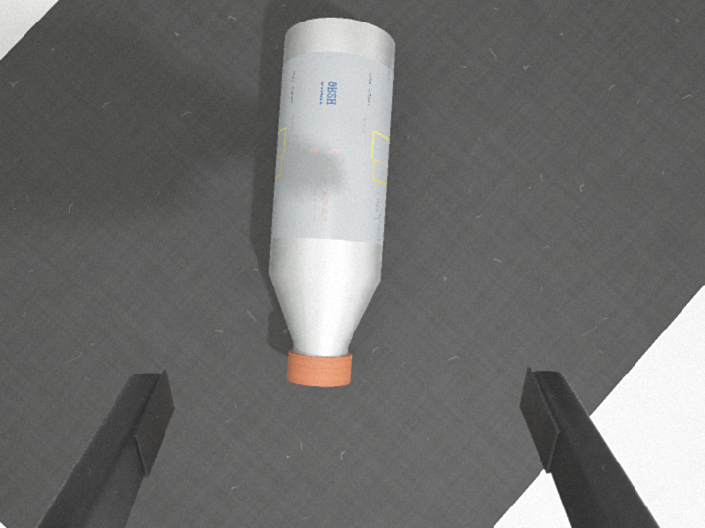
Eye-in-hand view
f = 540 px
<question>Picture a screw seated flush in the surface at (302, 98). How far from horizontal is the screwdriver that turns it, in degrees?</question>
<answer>56 deg</answer>
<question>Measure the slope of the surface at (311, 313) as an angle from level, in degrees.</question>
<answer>26 deg</answer>
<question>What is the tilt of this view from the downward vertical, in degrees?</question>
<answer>3 deg</answer>
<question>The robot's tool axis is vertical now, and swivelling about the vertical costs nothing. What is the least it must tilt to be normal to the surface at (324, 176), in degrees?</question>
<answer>6 deg</answer>
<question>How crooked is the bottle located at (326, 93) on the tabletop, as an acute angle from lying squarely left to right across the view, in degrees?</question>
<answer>86 deg</answer>
